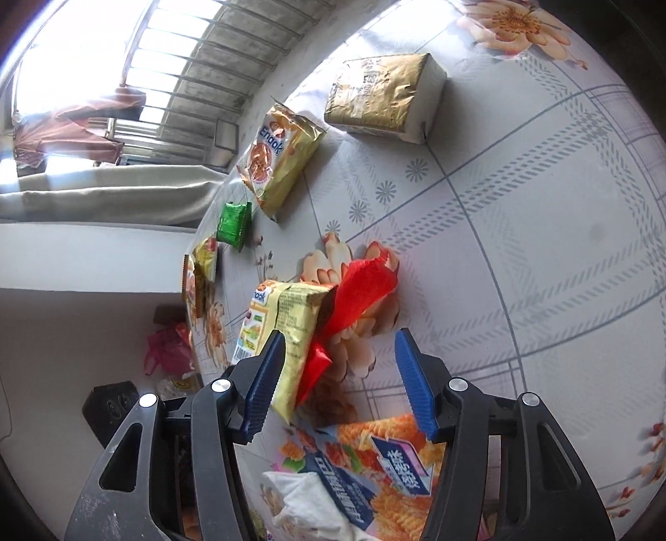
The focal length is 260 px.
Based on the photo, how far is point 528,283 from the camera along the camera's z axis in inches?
3.09

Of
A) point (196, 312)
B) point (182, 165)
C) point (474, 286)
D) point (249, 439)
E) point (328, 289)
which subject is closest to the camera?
point (249, 439)

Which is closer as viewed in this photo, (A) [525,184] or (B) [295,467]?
(A) [525,184]

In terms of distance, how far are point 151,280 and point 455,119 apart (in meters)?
1.049

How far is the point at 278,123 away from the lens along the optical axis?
0.593 ft

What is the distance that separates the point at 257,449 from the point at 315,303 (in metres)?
0.222

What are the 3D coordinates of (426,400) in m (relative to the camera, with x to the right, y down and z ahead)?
(0.029, 0.042, 0.074)

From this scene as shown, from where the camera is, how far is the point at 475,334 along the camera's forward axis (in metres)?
0.094

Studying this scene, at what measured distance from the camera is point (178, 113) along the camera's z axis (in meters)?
1.300

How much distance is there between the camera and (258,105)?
1321 mm

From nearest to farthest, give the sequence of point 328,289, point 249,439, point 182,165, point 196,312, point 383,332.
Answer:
point 249,439, point 383,332, point 328,289, point 196,312, point 182,165

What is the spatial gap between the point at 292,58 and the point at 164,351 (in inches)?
67.16

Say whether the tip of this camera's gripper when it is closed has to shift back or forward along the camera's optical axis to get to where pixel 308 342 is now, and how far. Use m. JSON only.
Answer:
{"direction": "forward", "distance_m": 0.022}

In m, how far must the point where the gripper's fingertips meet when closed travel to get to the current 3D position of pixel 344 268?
0.044

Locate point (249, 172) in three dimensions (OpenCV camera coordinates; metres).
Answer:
(-0.081, -0.091, 0.206)

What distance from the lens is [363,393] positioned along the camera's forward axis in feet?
0.442

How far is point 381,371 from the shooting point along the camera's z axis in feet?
0.418

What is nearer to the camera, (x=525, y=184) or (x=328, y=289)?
(x=525, y=184)

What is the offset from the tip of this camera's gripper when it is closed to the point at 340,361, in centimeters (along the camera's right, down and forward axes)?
(-0.1, 1.6, 1.9)

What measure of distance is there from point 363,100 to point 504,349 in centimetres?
14.3

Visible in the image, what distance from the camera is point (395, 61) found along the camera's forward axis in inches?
4.08

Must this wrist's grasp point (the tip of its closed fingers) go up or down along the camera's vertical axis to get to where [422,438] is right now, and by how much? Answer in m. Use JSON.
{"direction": "down", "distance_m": 0.047}

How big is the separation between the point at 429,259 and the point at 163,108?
204.2 centimetres

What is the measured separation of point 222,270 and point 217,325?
3.04 inches

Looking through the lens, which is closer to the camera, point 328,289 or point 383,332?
point 383,332

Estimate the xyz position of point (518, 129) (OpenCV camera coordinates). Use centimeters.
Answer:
(7.6, -6.2, 7.6)

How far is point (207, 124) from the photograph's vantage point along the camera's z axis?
4.936 feet
